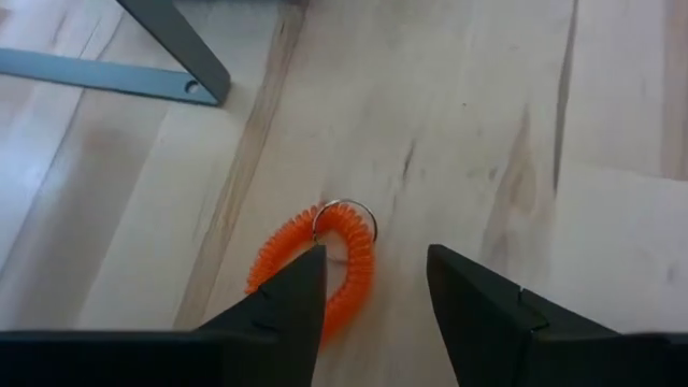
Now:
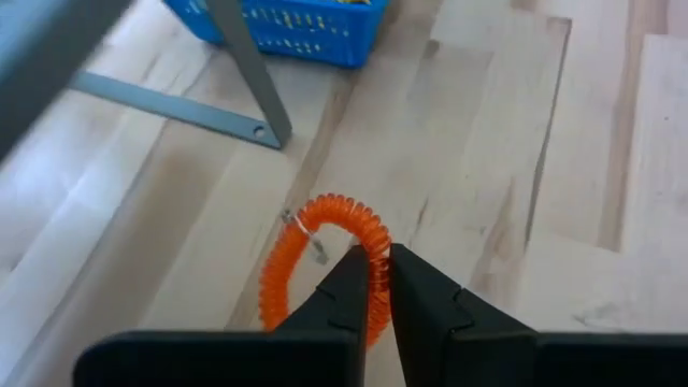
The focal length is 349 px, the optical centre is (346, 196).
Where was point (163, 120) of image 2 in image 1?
[80, 91]
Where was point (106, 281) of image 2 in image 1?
[23, 297]
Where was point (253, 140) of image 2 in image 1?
[184, 99]
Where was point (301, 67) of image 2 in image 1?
out of view
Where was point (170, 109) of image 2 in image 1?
[82, 76]
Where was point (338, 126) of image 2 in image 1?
[290, 65]
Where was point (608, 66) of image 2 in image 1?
out of view
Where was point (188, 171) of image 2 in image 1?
[112, 149]
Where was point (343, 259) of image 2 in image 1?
on the gripper
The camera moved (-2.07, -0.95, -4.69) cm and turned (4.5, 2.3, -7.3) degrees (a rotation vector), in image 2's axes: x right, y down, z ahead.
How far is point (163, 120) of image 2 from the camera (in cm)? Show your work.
In image 1: (80, 91)
Lens distortion: small
Without the rotation = (80, 91) rotated by (-4.5, -2.3, 7.3) degrees = (78, 84)
Parallax in x = 78 − 163 = -85 px
Pixels from centre = 78 − 346 = -268 px
Depth = (focal length × move right − pixels from centre × move ahead) / parallax = (349 × (-2.07) − (-268) × (-4.69)) / (-85) = (-722.43 − 1256.92) / (-85) = -1979.35 / (-85) = 23.3 cm
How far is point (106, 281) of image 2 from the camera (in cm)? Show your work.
In image 1: (23, 297)
Lens distortion: small
Without the rotation = (23, 297) rotated by (-4.5, -2.3, 7.3) degrees = (-25, 286)
Parallax in x = -25 − 106 = -131 px
Pixels from centre = -25 − 346 = -371 px
Depth = (focal length × move right − pixels from centre × move ahead) / parallax = (349 × (-2.07) − (-371) × (-4.69)) / (-131) = (-722.43 − 1739.99) / (-131) = -2462.42 / (-131) = 18.8 cm
